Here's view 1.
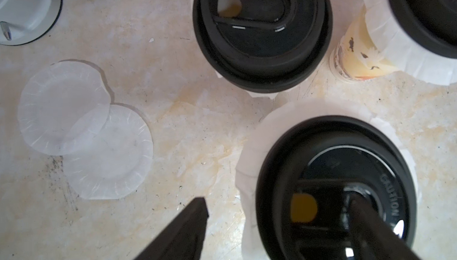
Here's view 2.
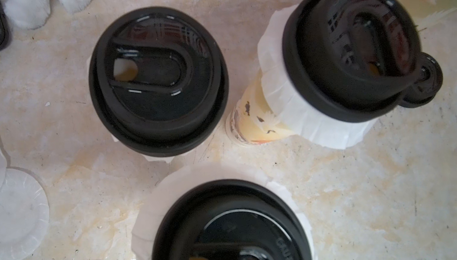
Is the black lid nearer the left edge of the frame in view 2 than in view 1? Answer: Yes
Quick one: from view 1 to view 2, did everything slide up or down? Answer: Down
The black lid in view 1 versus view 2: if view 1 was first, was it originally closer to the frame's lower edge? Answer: No
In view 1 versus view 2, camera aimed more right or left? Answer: Left
